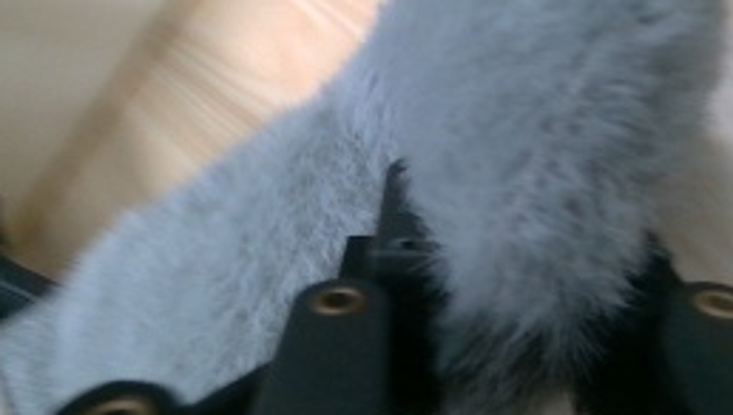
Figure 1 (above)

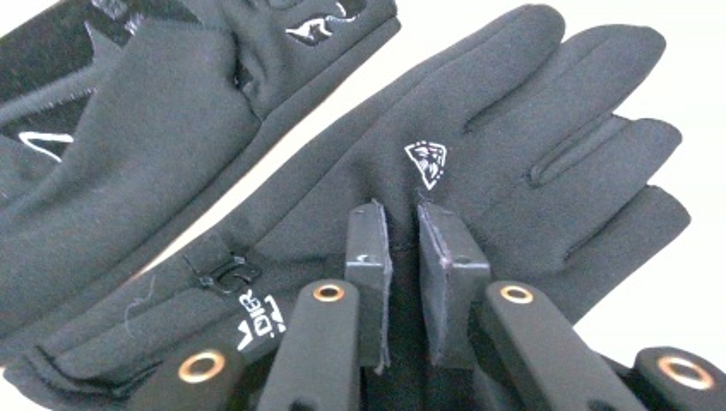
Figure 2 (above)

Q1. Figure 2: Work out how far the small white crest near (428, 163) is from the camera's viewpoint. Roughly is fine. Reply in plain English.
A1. The camera is 10 centimeters from the small white crest near (428, 163).

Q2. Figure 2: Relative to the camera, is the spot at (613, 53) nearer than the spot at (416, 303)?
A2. No

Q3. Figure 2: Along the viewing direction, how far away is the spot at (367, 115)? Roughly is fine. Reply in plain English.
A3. The depth is 11 centimeters.

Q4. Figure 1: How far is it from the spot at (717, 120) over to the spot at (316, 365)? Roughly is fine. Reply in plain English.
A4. Approximately 12 centimeters.

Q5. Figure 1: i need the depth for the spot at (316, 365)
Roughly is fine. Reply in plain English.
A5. Estimated at 6 centimeters.

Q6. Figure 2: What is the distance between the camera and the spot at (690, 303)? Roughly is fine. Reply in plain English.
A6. 11 centimeters or so.

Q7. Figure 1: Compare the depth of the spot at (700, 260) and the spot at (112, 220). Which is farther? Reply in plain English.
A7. I think the spot at (112, 220).

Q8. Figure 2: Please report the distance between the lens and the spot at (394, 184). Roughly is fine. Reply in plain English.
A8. Somewhere near 10 centimeters.

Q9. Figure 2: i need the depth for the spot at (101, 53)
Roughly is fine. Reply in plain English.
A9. 11 centimeters.

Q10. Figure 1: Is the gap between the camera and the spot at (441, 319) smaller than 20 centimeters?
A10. Yes

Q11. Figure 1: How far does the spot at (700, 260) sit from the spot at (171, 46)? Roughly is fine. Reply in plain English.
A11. Best guess: 25 centimeters.

